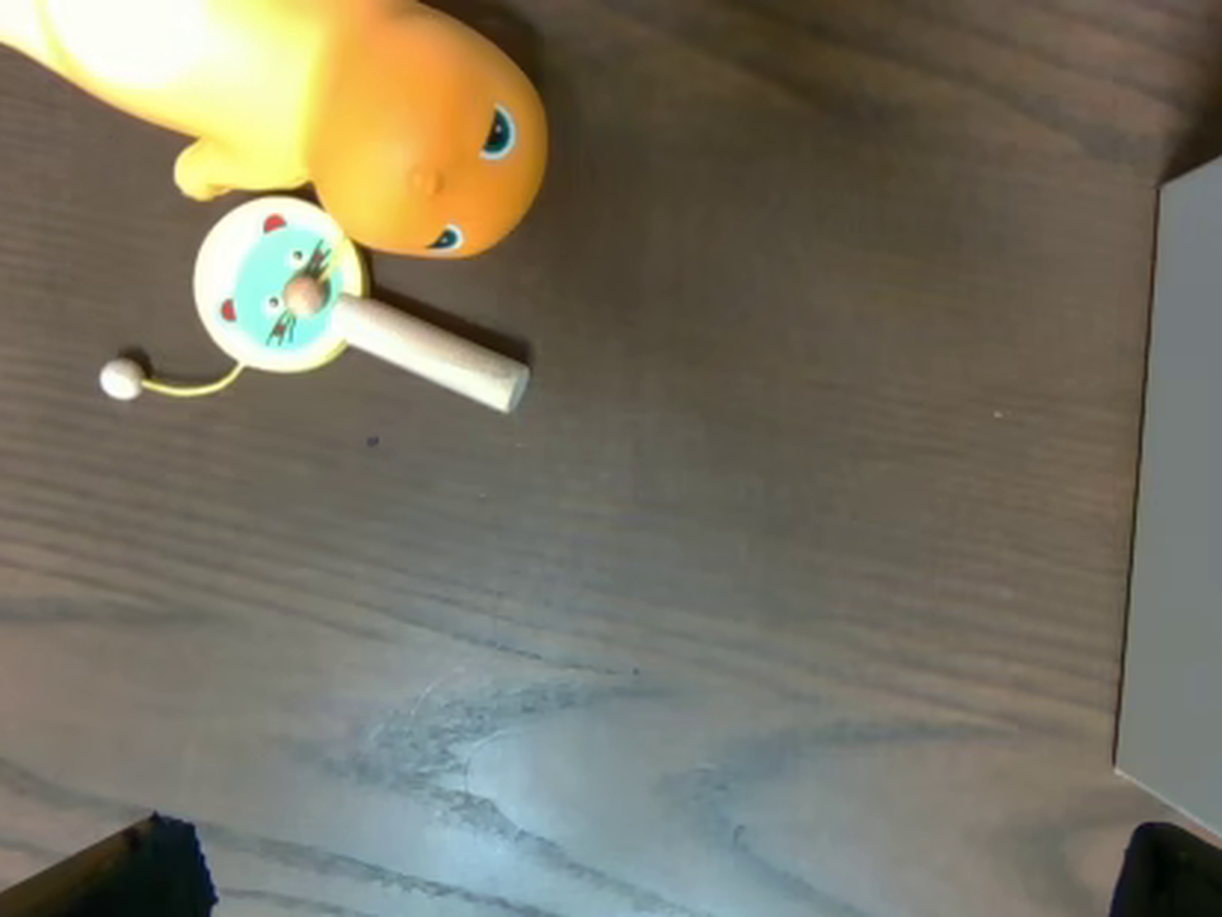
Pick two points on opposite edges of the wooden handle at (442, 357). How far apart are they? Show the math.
Physical size ≈ 5.8 cm
Edge pixels: (336, 312), (521, 392)
Apparent size = √((521 − 336)² + (392 − 312)²) = 202 px
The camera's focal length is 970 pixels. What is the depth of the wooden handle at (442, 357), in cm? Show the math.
Depth = focal length × physical size ÷ apparent size = 970 × 5.8 ÷ 202 = 27.9 cm
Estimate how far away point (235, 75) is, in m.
0.229
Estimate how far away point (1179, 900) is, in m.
0.082
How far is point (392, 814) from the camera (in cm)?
30.3
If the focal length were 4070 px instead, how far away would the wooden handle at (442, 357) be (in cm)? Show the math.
Depth = focal length × physical size ÷ apparent size = 4070 × 5.8 ÷ 202 = 116.9 cm
